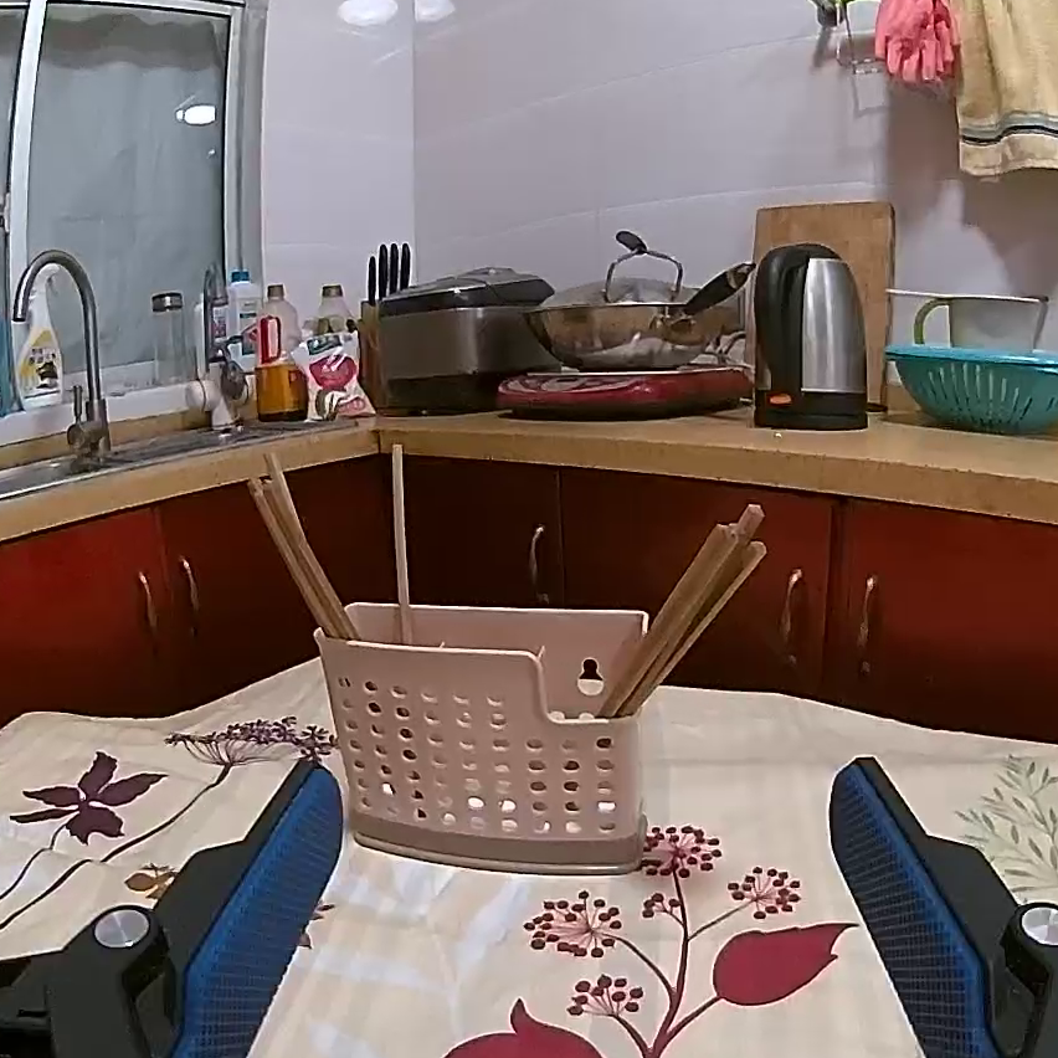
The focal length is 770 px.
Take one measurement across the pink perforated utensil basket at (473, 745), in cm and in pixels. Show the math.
True span ~ 15.8 cm
Opposite edges: (477, 867), (485, 608)
Apparent span = sqrt((485 - 477)**2 + (867 - 608)**2) = 259 px
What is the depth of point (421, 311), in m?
1.20
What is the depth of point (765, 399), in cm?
91.2
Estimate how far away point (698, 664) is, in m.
0.87
